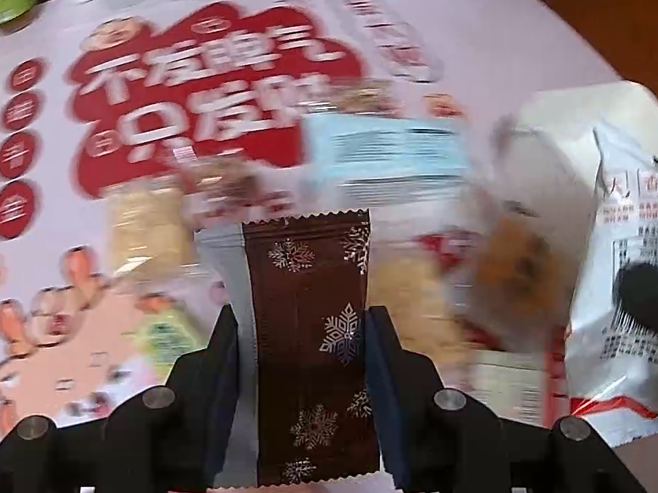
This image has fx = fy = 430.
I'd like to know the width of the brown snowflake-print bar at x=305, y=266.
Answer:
I'd say 2.8 centimeters.
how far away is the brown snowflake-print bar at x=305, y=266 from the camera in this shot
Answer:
Estimated at 11.2 centimeters.
